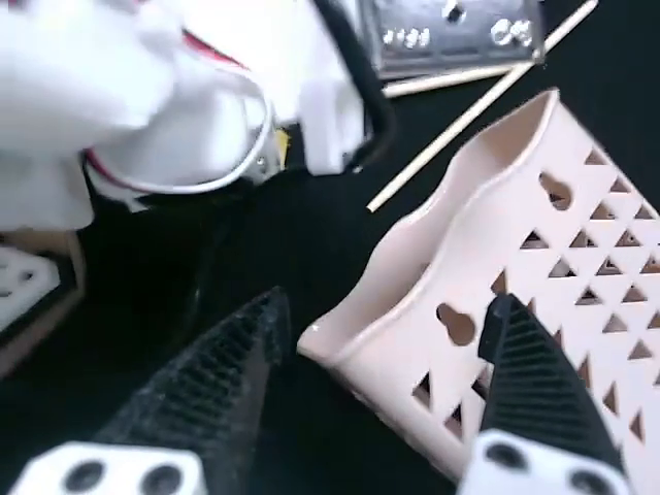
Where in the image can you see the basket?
[433, 279]

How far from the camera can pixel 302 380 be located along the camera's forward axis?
225 mm

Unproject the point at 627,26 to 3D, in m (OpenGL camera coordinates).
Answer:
(0.210, 0.148, -0.323)

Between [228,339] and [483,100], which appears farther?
[483,100]

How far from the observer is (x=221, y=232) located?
225 mm

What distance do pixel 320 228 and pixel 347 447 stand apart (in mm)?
108

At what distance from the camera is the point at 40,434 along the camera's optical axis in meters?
0.19

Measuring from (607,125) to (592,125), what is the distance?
0.044 feet

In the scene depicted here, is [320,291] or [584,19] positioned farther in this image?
[584,19]

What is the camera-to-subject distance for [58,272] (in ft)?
0.62

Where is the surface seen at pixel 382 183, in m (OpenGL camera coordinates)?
(0.031, 0.030, -0.253)

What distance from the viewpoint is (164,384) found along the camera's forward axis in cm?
9.6

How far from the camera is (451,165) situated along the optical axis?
0.26m

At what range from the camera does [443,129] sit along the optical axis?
0.27m

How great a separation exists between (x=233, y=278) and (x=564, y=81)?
0.24 metres

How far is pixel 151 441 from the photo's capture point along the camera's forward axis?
82 millimetres

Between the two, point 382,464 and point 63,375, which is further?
point 382,464

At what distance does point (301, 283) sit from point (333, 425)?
0.07 metres
